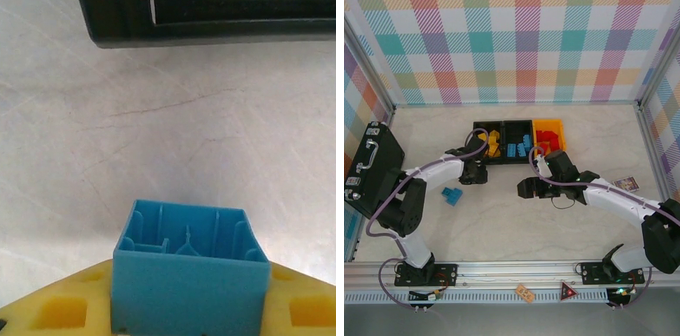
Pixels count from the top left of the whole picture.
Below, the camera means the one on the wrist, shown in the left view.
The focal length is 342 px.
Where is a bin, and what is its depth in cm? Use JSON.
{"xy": [119, 22], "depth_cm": 7.5}
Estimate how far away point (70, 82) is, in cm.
11.0
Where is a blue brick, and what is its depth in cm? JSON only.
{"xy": [190, 278], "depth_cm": 6.8}
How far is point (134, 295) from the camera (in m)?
0.07
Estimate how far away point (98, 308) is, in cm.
6.7
